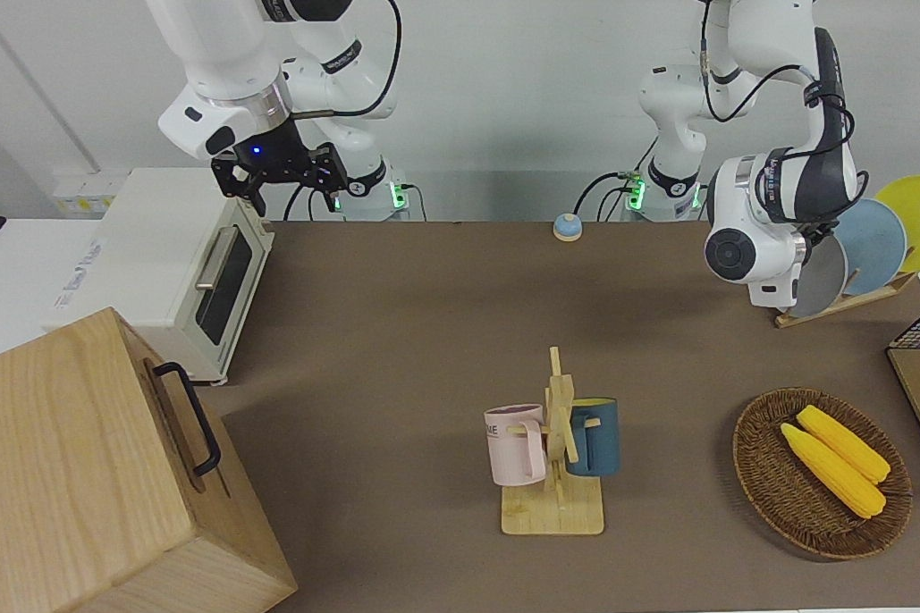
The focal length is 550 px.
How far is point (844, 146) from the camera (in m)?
0.69
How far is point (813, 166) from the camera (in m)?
0.68
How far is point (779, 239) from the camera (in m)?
0.76
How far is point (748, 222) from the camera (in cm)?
73.4
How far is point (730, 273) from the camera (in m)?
0.74
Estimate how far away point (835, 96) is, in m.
0.70
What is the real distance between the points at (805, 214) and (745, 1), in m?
0.32
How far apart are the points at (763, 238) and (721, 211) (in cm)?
6.8
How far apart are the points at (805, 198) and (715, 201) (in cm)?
11.9
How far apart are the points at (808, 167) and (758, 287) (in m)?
0.22
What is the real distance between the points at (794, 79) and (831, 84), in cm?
6.2
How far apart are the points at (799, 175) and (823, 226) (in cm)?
23.1
